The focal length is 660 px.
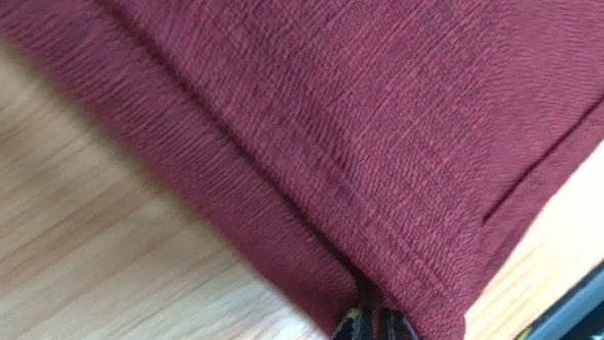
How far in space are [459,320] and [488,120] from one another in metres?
0.060

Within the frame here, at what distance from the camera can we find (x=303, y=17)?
0.423 feet

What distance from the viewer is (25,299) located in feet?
0.399

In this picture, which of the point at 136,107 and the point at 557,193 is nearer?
the point at 136,107

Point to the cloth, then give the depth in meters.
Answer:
[405, 68], 0.145 meters

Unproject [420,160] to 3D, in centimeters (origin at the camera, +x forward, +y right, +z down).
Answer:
(15.8, 2.9, -0.2)

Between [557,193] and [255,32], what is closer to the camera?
[255,32]

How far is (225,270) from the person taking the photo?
142mm

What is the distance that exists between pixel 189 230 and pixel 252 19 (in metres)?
0.042

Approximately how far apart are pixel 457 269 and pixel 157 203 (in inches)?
3.49

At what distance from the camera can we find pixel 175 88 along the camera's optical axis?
0.391 ft

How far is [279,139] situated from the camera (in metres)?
0.134

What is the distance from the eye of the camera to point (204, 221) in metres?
0.134

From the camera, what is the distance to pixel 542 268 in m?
0.208

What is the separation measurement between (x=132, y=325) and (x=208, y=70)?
5.3cm

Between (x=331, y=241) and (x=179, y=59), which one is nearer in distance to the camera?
(x=179, y=59)

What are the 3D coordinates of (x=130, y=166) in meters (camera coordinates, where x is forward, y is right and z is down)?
(0.122, -0.030, 0.000)

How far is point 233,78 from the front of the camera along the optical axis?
0.411ft
